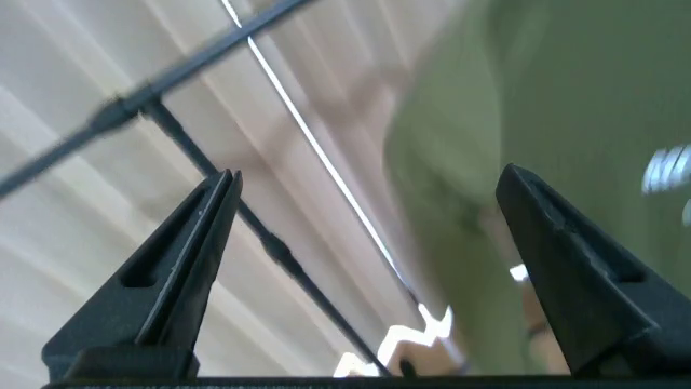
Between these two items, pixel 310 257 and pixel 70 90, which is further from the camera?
pixel 310 257

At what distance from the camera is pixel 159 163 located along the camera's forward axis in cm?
62.4

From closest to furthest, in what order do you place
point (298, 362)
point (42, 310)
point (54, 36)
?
point (54, 36)
point (42, 310)
point (298, 362)

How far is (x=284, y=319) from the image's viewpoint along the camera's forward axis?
91.4cm

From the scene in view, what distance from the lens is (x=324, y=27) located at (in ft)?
1.910

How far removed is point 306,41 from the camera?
0.587m

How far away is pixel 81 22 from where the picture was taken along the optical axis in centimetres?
49.8

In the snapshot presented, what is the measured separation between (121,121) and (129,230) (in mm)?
357

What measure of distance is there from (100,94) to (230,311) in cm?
55.1

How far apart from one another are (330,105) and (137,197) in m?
0.400

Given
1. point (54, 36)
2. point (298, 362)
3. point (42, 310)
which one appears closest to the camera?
point (54, 36)

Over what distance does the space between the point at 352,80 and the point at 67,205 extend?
0.566 metres

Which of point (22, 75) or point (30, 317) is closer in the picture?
point (22, 75)

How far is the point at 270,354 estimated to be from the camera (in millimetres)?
981

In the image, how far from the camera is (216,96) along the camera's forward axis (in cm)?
59.5

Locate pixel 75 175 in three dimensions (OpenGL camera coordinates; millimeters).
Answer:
(-466, 31, -608)

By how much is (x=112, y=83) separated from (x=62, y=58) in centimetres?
6.8

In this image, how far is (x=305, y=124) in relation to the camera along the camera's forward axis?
2.194 ft

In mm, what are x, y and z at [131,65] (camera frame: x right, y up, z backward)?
(-327, 197, -540)

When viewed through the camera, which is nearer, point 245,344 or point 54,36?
point 54,36

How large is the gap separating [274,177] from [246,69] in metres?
0.210

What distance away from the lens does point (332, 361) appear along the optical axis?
107.8cm

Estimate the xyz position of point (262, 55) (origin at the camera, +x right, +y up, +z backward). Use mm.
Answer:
(-132, 227, -579)
